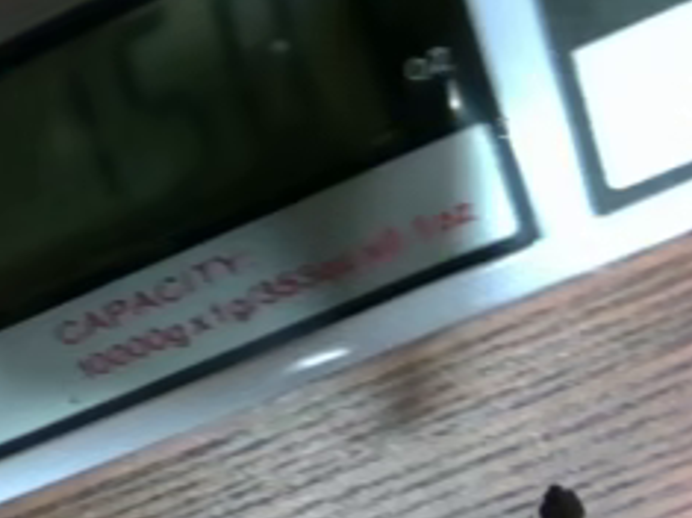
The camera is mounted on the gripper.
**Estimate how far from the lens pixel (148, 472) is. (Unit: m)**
About 0.115 m.

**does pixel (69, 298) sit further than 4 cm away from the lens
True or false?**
True.

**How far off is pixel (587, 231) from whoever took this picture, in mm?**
About 99 mm.

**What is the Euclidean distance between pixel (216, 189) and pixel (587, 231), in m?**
About 0.036 m.

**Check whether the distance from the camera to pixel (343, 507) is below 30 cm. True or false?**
True.

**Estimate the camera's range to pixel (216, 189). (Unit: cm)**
About 8.6 cm.

